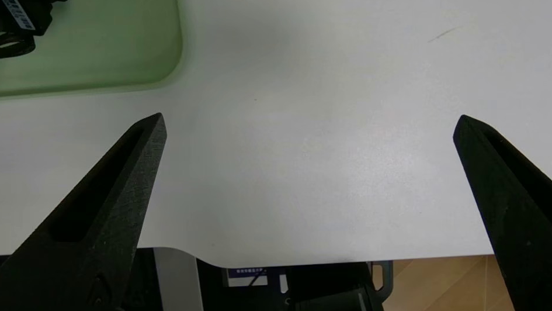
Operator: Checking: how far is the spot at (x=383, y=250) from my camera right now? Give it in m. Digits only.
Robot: 0.339
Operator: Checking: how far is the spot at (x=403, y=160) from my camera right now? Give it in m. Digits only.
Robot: 0.318
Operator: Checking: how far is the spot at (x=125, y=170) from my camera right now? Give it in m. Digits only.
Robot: 0.092
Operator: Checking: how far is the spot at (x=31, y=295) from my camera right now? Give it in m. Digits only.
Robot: 0.063
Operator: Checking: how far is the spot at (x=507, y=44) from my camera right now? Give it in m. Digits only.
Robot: 0.291
